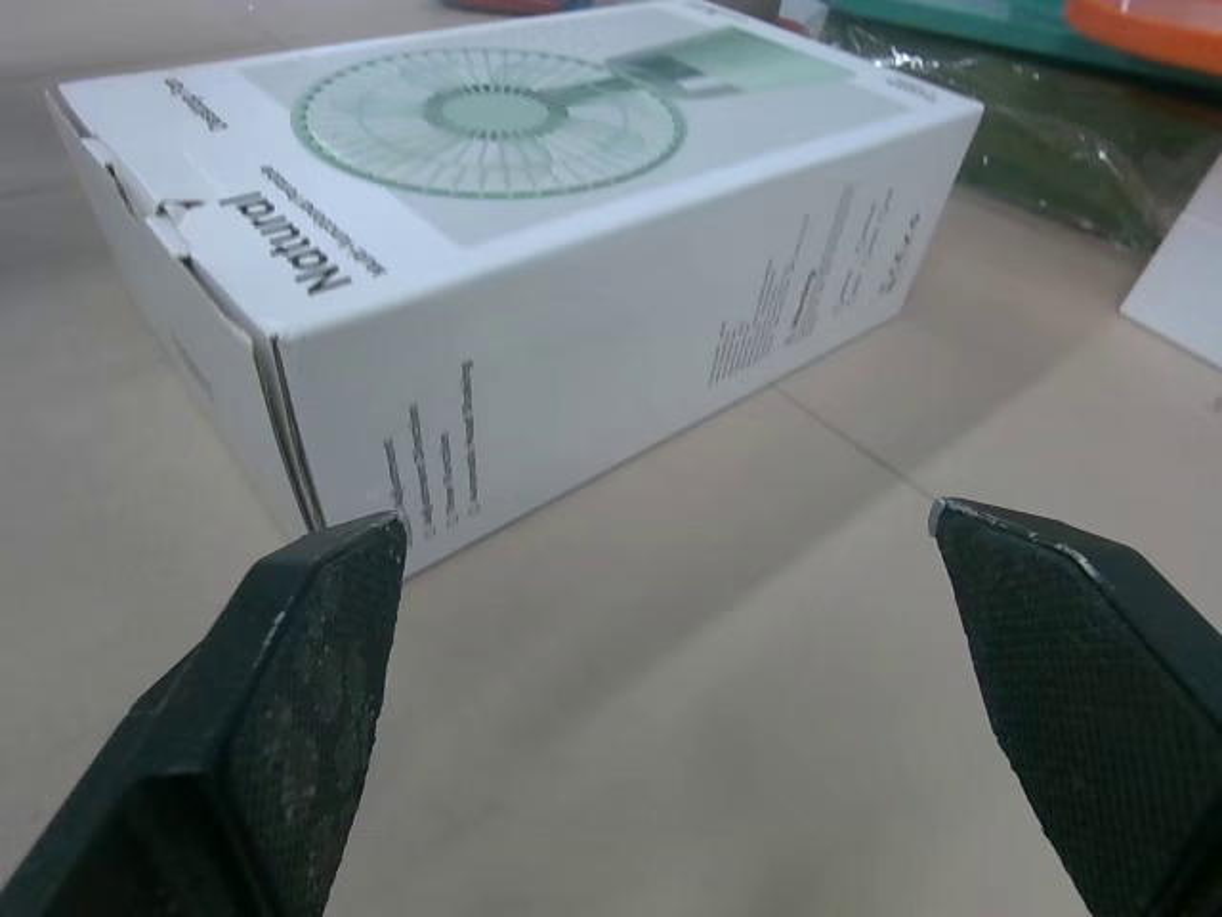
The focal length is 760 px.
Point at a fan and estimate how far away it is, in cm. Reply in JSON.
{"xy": [451, 123], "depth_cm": 19.6}
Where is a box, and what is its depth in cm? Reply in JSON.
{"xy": [447, 268], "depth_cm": 14.5}
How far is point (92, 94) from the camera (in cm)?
19.0
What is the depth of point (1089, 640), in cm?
6.9
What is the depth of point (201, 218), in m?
0.153
